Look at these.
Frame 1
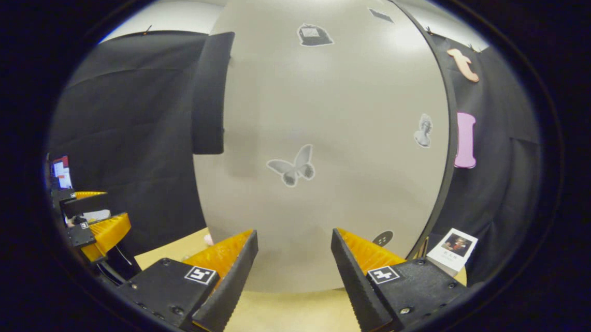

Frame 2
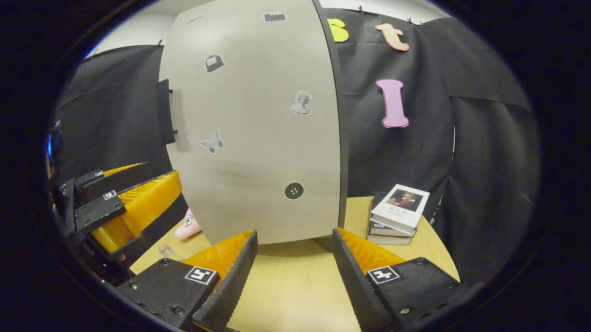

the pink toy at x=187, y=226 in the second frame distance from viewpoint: 54.4 centimeters
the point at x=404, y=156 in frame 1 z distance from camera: 17.8 centimeters
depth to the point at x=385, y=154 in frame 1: 17.3 centimeters
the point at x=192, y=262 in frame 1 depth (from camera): 7.7 centimeters
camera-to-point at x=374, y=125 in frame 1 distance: 16.3 centimeters
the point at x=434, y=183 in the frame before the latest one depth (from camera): 19.9 centimeters
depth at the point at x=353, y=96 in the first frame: 15.2 centimeters
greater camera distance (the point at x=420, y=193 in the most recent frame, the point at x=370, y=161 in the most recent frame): the point at x=370, y=161 in the most recent frame
